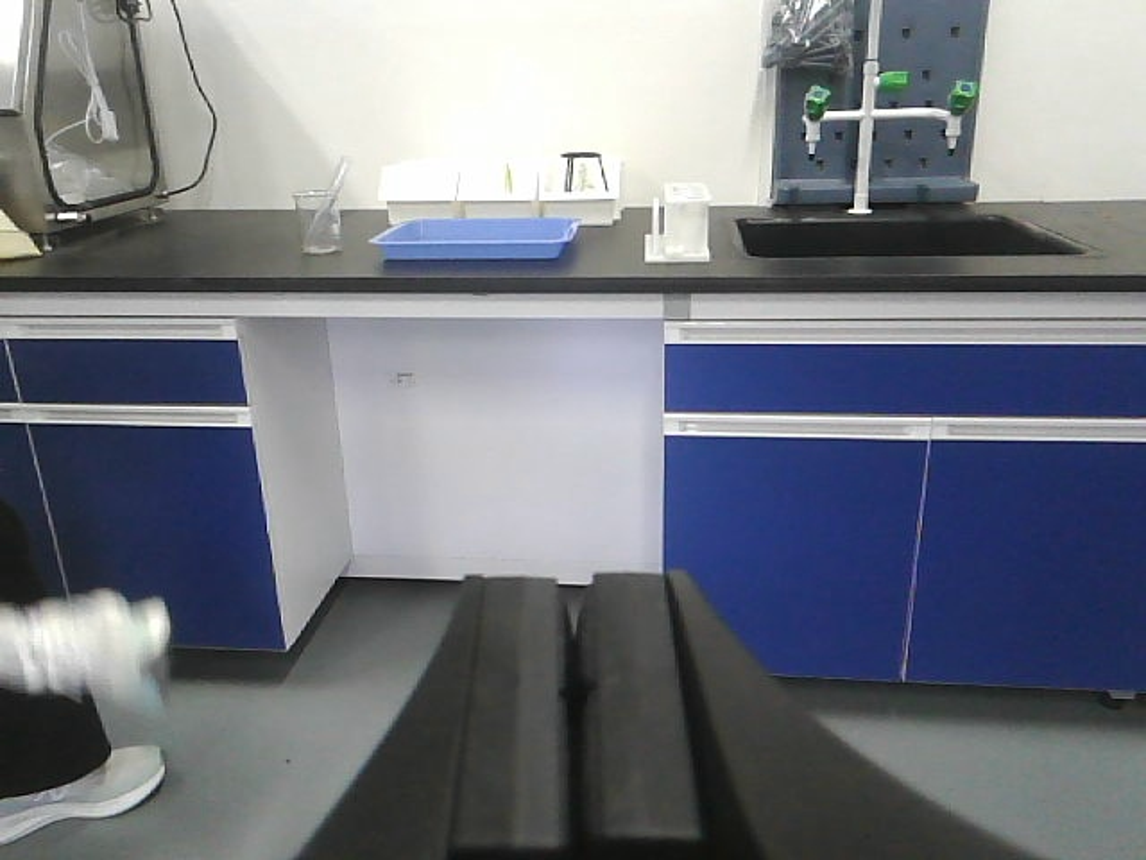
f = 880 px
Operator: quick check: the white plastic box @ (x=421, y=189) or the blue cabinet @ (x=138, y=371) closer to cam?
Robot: blue cabinet
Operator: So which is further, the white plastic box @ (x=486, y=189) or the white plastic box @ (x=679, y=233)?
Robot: white plastic box @ (x=486, y=189)
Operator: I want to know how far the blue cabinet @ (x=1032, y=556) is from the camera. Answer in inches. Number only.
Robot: 53.8
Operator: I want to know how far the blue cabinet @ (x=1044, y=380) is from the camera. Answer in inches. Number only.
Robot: 50.3
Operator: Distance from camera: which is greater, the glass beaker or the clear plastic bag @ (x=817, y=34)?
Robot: clear plastic bag
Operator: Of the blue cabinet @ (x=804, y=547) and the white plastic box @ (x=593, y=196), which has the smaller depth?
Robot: blue cabinet
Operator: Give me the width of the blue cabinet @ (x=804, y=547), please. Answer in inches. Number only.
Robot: 15.0
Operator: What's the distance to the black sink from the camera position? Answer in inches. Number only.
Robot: 67.7
